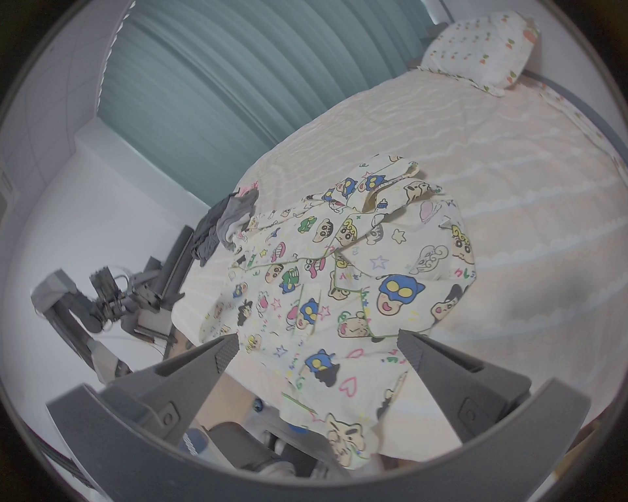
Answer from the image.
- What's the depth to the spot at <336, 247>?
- Seen from the camera, the spot at <336, 247> lies at a depth of 10.8 inches.
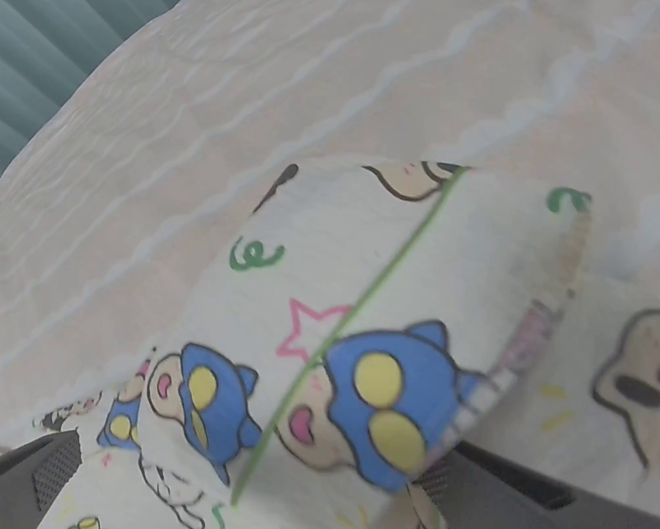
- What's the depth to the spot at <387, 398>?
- Seen from the camera, the spot at <387, 398> lies at a depth of 3.3 inches.
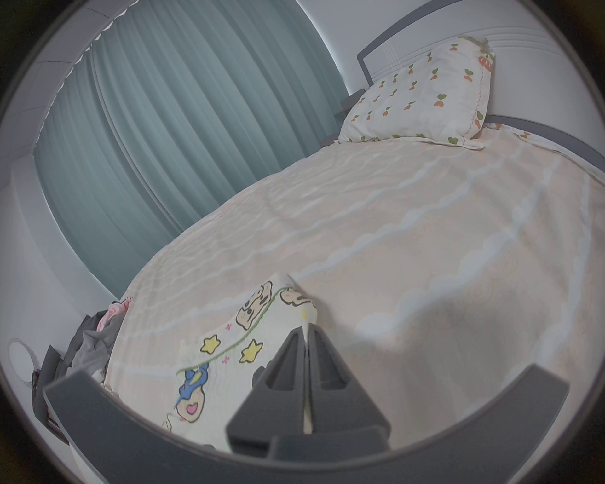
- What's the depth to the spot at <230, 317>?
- Seen from the camera, the spot at <230, 317> lies at a depth of 6.0 inches.
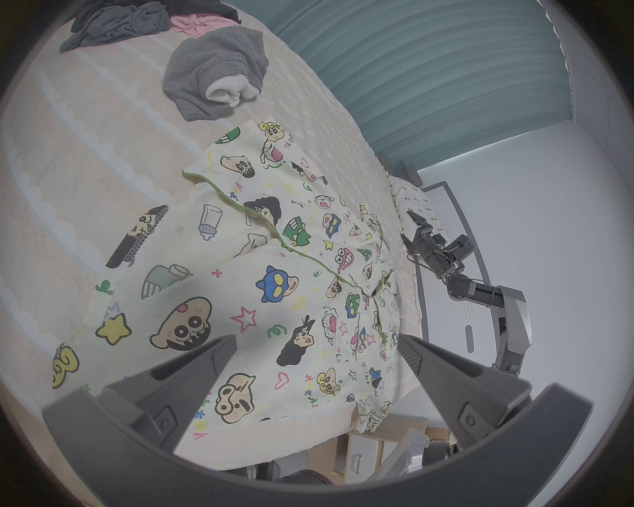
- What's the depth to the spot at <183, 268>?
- Seen from the camera, the spot at <183, 268> lies at a depth of 4.8 inches.
